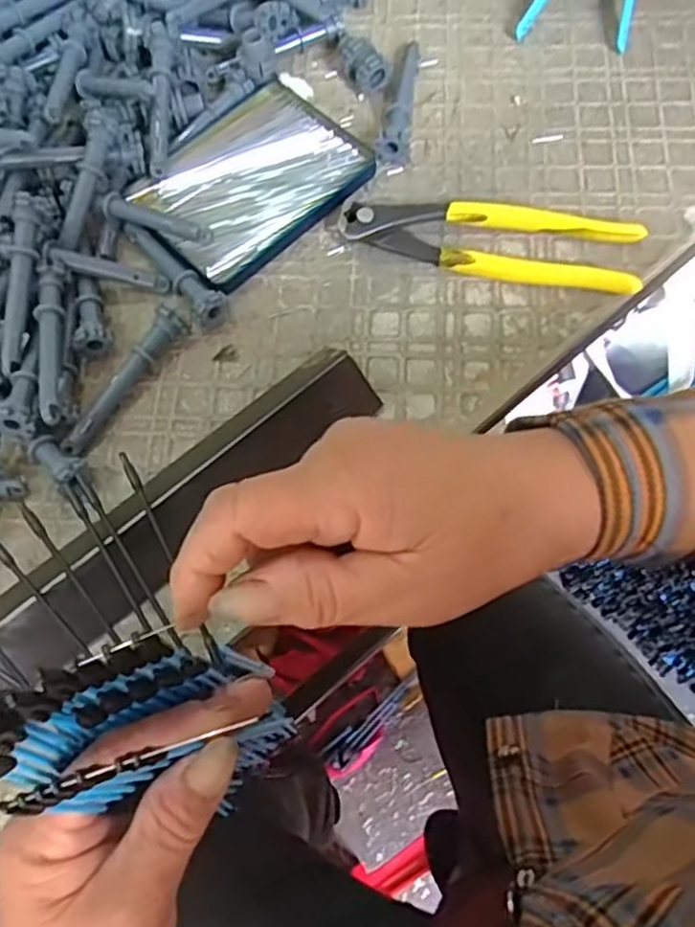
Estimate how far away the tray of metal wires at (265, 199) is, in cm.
42.1
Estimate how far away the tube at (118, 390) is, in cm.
37.3
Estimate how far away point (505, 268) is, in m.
0.390
